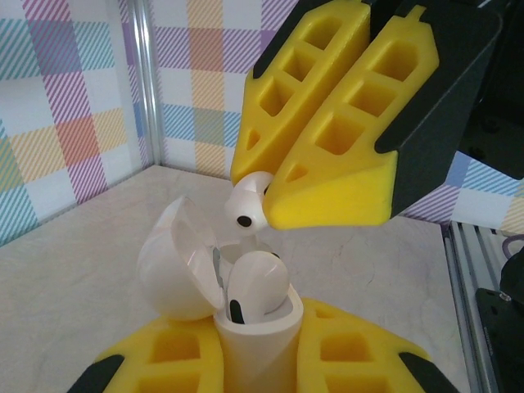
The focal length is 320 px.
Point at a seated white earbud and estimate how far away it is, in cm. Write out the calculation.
Position in the image: (259, 277)
Endpoints: (228, 287), (288, 287)
Span in the image = 288 - 228 = 60 px
True span ~ 1.4 cm
Distance from the camera = focal length * true span / span in the image = 320 * 1.4 / 60 = 7.5 cm
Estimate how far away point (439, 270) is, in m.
0.520
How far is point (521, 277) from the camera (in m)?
0.331
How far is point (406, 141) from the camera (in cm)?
7.3
